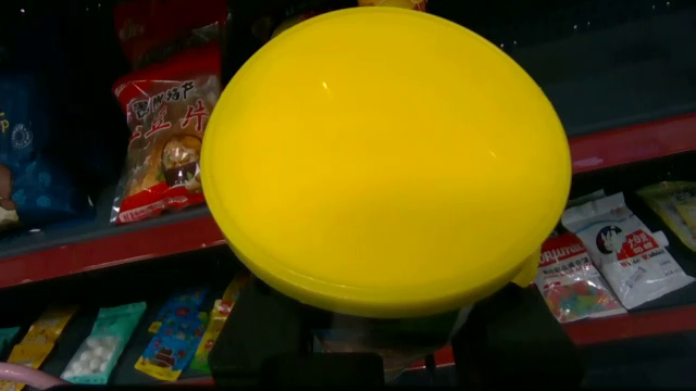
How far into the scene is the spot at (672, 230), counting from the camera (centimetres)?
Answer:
73.0 cm.
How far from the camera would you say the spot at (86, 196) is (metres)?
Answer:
0.569 m.
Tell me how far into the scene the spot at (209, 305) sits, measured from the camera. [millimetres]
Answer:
878 mm.
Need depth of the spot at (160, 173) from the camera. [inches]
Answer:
19.1 in.
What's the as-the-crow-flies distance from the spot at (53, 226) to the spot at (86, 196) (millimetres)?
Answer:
63 mm.
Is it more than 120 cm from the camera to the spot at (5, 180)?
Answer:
No.
